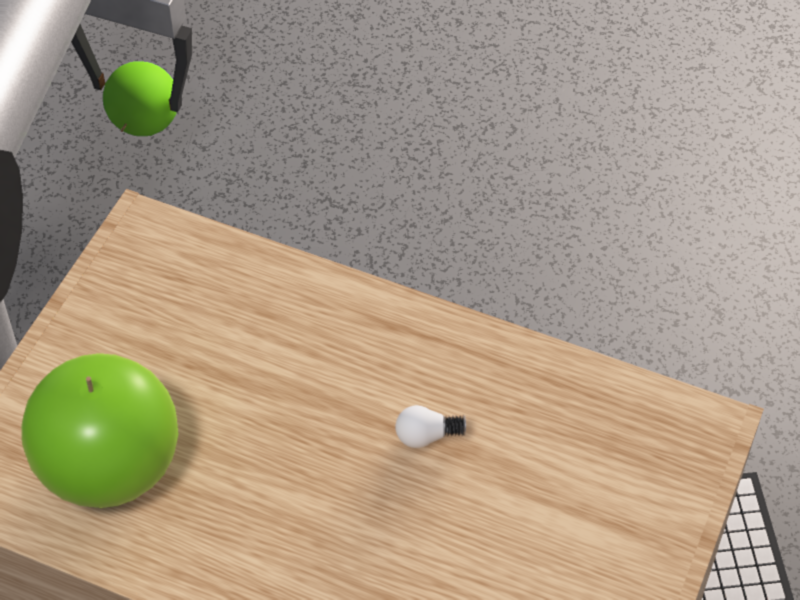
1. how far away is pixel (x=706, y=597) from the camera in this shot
1.60m.
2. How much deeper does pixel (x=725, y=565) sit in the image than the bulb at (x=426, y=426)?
0.72m.
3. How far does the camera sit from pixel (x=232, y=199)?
1.91m.
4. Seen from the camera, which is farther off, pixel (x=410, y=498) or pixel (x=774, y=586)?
Pixel (x=774, y=586).
